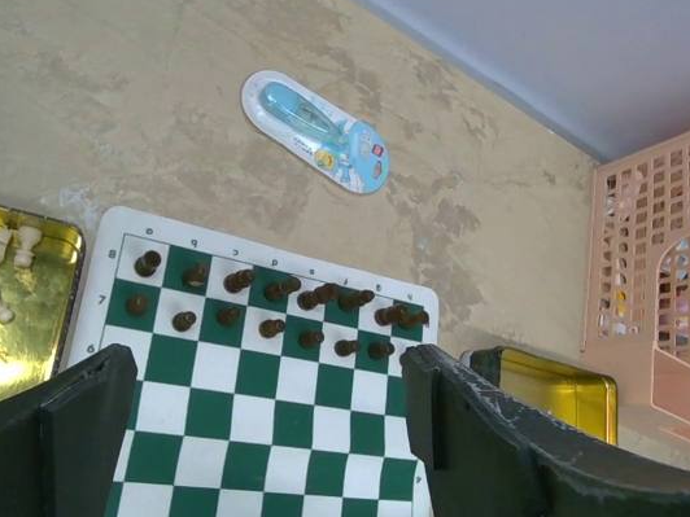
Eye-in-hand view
Operator: closer to camera: the point at [139, 21] or the point at [348, 20]?
Robot: The point at [139, 21]
Operator: Of the two, the point at [363, 144] and the point at [8, 131], which is closest to the camera?
Robot: The point at [8, 131]
Operator: For this image, determine the depth of the point at [432, 38].
Robot: 66.9 centimetres
Operator: Guess how far the point at [43, 270] is from the lens.
Robot: 39.1 centimetres
Operator: Taking depth into account, what's the distance between the point at [363, 144] and the point at [43, 270]?
Robot: 32.6 centimetres
Operator: What's the distance between the point at [64, 309] and the point at [348, 20]?
Robot: 42.3 centimetres
Operator: Estimate the camera's range to the point at [64, 309].
Robot: 39.3 centimetres
